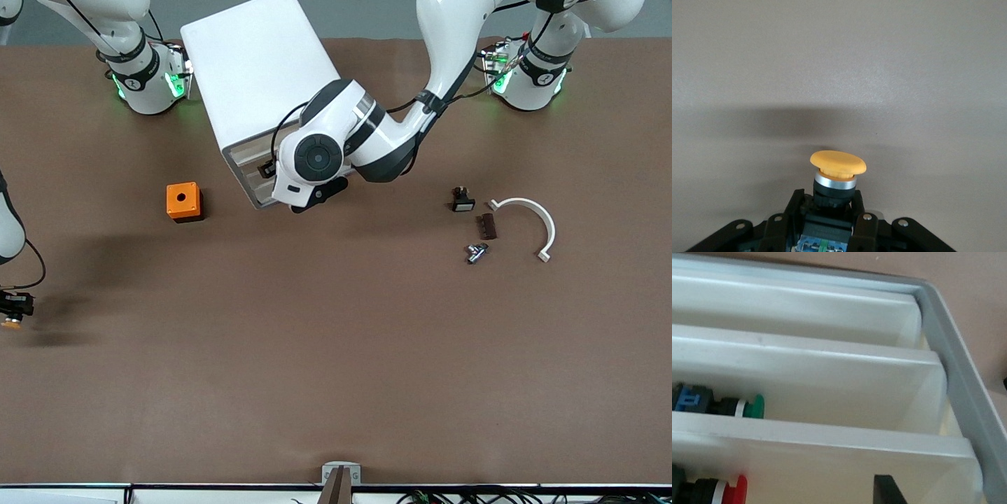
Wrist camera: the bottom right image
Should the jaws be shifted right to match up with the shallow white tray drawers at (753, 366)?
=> No.
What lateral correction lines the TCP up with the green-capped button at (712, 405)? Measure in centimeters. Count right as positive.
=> -4.8
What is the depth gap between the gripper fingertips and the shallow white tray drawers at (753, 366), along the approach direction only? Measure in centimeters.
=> 8.6
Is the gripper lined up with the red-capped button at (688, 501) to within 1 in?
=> No.
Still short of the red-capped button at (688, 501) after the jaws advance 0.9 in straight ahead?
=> Yes.
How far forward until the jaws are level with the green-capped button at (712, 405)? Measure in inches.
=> 3.8
